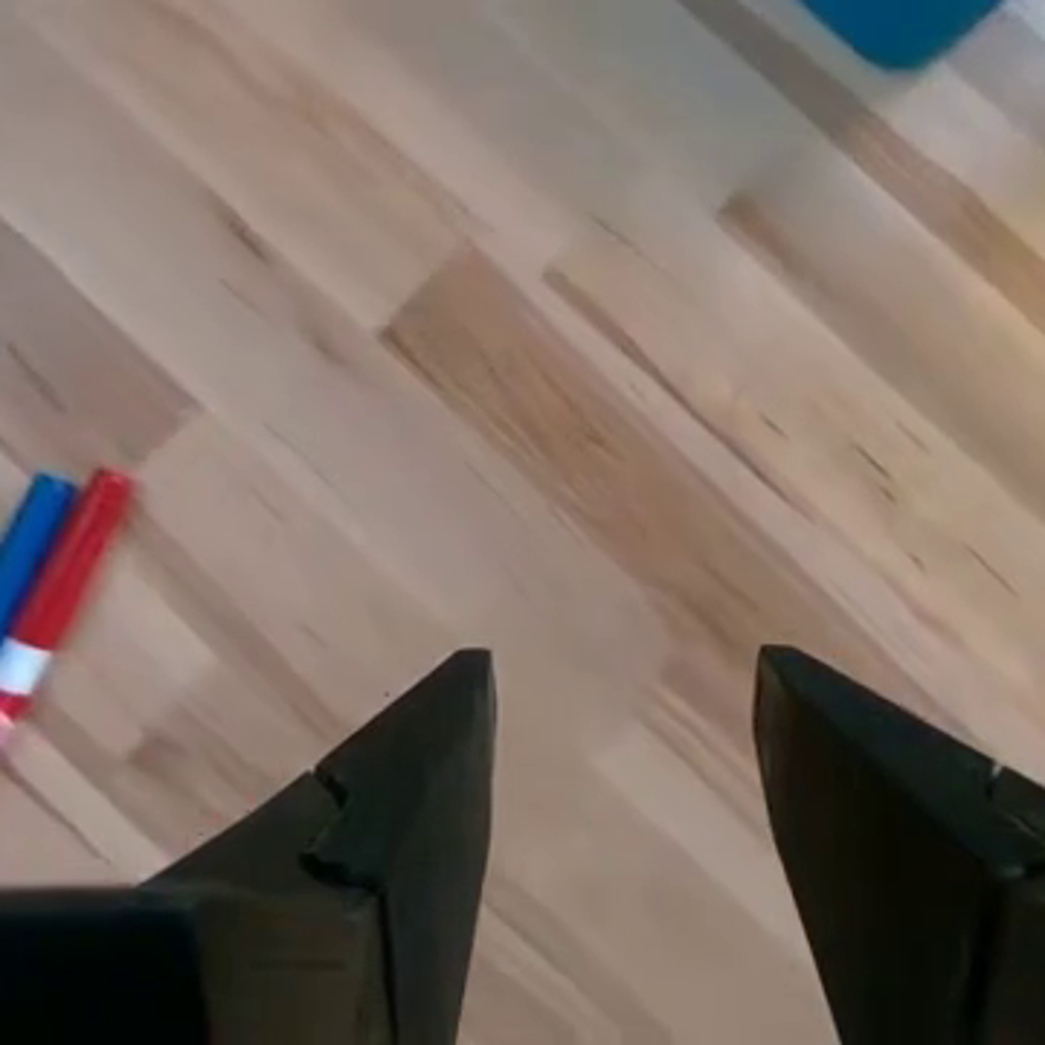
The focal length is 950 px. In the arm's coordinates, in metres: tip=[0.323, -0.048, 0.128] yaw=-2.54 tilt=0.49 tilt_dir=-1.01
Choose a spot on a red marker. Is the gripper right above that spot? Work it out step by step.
Red marker: pixel (47, 619)
Spot straight below the gripper: (566, 664)
Offset right in the picture: about -0.131 m
Offset up in the picture: about 0.010 m
Picture right, in the arm's axes = (cos(yaw), sin(yaw)) = (cos(-2.54), sin(-2.54)) = (-0.824, -0.566)
Picture up, in the arm's axes = (-sin(yaw), cos(yaw)) = (0.566, -0.824)
Move = offset right * picture right + offset up * picture up = -0.131 * (-0.824, -0.566) + 0.010 * (0.566, -0.824) = (0.114, 0.066) m
Goal = tip + move = (0.323, -0.048) + (0.114, 0.066) = (0.437, 0.018) m
Distance to move = sqrt(0.114^2 + 0.066^2) = 0.132 m
Lined up (within 0.02 m)? 0.132 >= 0.02, so no
